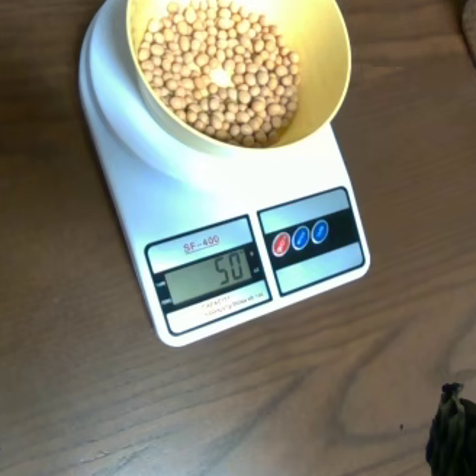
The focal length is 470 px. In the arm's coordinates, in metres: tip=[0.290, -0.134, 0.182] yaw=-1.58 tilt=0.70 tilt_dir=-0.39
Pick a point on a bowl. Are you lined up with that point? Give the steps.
Bowl: pixel (308, 21)
Going straight down, the gripper lands at: (115, 374)
Error right in the picture ≈ 0.091 m
Error up in the picture ≈ 0.200 m
Picture right, in the arm's axes = (cos(yaw), sin(yaw)) = (cos(-1.58), sin(-1.58)) = (-0.009, -1.000)
Picture up, in the arm's axes = (-sin(yaw), cos(yaw)) = (1.000, -0.009)
Move = error right * picture right + error up * picture up = 0.091 * (-0.009, -1.000) + 0.200 * (1.000, -0.009) = (0.199, -0.093) m
Target = tip + move = (0.290, -0.134) + (0.199, -0.093) = (0.489, -0.227) m
Length of the move = sqrt(0.199^2 + (-0.093)^2) = 0.220 m
Lined up (within 0.02 m)? 0.220 >= 0.02, so no
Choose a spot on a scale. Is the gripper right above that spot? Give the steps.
Scale: pixel (244, 234)
Going straight down, the gripper lands at: (115, 374)
Error right in the picture ≈ 0.070 m
Error up in the picture ≈ 0.084 m
Picture right, in the arm's axes = (cos(yaw), sin(yaw)) = (cos(-1.58), sin(-1.58)) = (-0.009, -1.000)
Picture up, in the arm's axes = (-sin(yaw), cos(yaw)) = (1.000, -0.009)
Move = error right * picture right + error up * picture up = 0.070 * (-0.009, -1.000) + 0.084 * (1.000, -0.009) = (0.083, -0.071) m
Target = tip + move = (0.290, -0.134) + (0.083, -0.071) = (0.373, -0.205) m
Length of the move = sqrt(0.083^2 + (-0.071)^2) = 0.109 m
Lined up (within 0.02 m)? 0.109 >= 0.02, so no
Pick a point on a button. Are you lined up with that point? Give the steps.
Button: pixel (321, 228)
Going straight down, the gripper lands at: (115, 374)
Error right in the picture ≈ 0.123 m
Error up in the picture ≈ 0.092 m
Picture right, in the arm's axes = (cos(yaw), sin(yaw)) = (cos(-1.58), sin(-1.58)) = (-0.009, -1.000)
Picture up, in the arm's axes = (-sin(yaw), cos(yaw)) = (1.000, -0.009)
Move = error right * picture right + error up * picture up = 0.123 * (-0.009, -1.000) + 0.092 * (1.000, -0.009) = (0.091, -0.124) m
Target = tip + move = (0.290, -0.134) + (0.091, -0.124) = (0.381, -0.258) m
Length of the move = sqrt(0.091^2 + (-0.124)^2) = 0.154 m
Lined up (within 0.02 m)? 0.154 >= 0.02, so no
